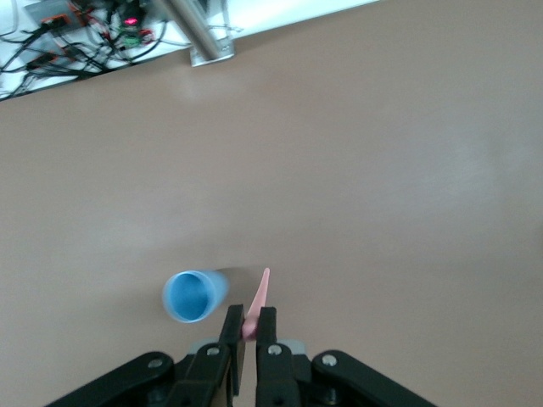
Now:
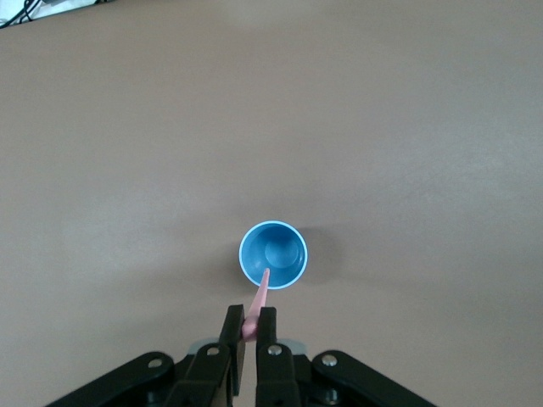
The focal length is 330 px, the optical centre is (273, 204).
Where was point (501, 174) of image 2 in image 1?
[380, 228]
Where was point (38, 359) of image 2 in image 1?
[29, 362]
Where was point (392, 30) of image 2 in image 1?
[299, 106]
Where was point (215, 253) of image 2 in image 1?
[159, 285]
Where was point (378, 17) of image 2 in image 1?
[289, 95]
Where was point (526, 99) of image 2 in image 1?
[402, 167]
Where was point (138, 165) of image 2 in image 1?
[104, 213]
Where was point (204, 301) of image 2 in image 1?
[151, 321]
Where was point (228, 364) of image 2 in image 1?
on the gripper
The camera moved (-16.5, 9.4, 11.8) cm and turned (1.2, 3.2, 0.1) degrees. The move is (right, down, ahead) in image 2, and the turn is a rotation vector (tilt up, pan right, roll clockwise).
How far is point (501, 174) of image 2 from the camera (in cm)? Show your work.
In image 1: (380, 228)
Lens distortion: small
With the camera's turn undone = (380, 228) rotated by (-1.2, -3.2, -0.1) degrees = (360, 234)
Shift in x = 360 - 501 = -141 px
Pixels from centre = 360 - 273 = 87 px
Depth = (focal length × move right - pixels from centre × move ahead) / shift = (330 × (-16.5) - 87 × 11.8) / (-141) = (-5445 - 1026.6) / (-141) = -6471.6 / (-141) = 45.9 cm
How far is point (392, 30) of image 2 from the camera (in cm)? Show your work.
In image 1: (299, 106)
Lens distortion: small
With the camera's turn undone = (299, 106) rotated by (-1.2, -3.2, -0.1) degrees = (280, 114)
Shift in x = 280 - 392 = -112 px
Pixels from centre = 280 - 273 = 7 px
Depth = (focal length × move right - pixels from centre × move ahead) / shift = (330 × (-16.5) - 7 × 11.8) / (-112) = (-5445 - 82.6) / (-112) = -5527.6 / (-112) = 49.4 cm
